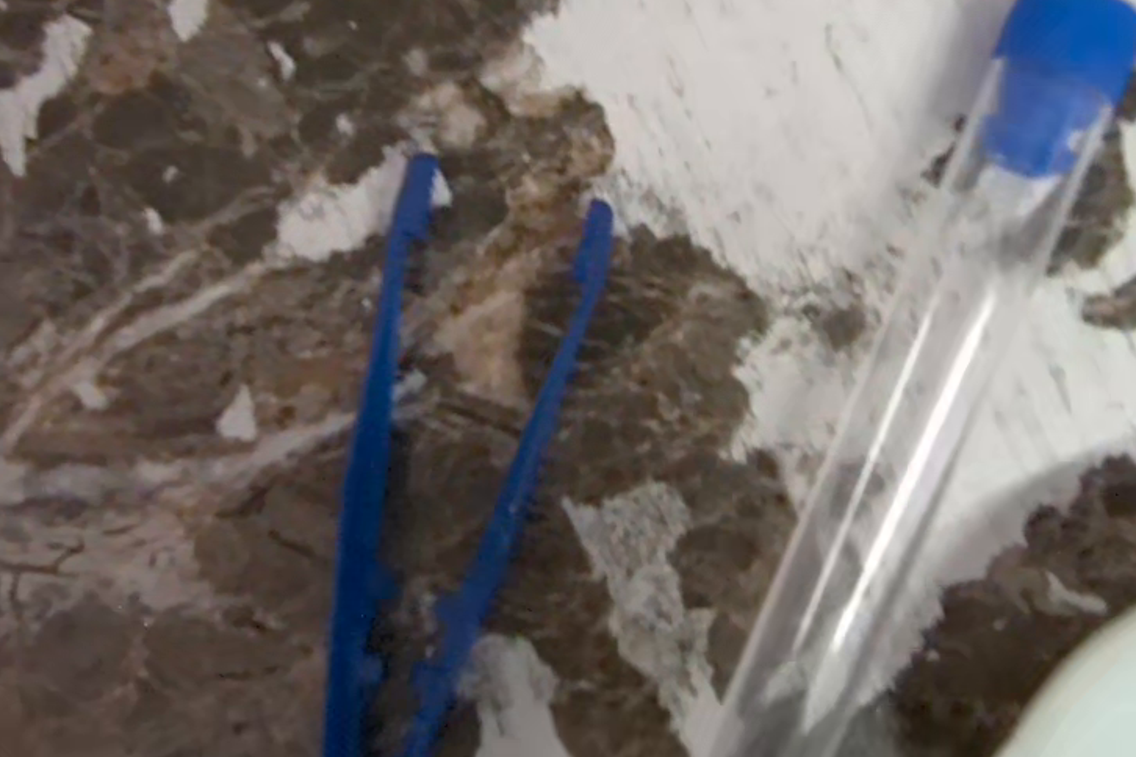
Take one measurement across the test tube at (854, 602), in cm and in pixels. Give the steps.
Physical span ≈ 1.9 cm
Edges: (777, 571), (913, 627)
Apparent span = √((913 - 777)² + (627 - 571)²) = 147 px
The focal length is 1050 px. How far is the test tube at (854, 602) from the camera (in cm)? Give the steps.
Distance from the camera = focal length × physical span / apparent span = 1050 × 1.9 / 147 = 13.6 cm
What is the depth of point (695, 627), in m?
0.137
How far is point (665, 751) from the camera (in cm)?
13.7
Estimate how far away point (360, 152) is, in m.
0.141
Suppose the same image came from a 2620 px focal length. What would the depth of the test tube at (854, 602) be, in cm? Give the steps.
Distance from the camera = focal length × physical span / apparent span = 2620 × 1.9 / 147 = 33.9 cm
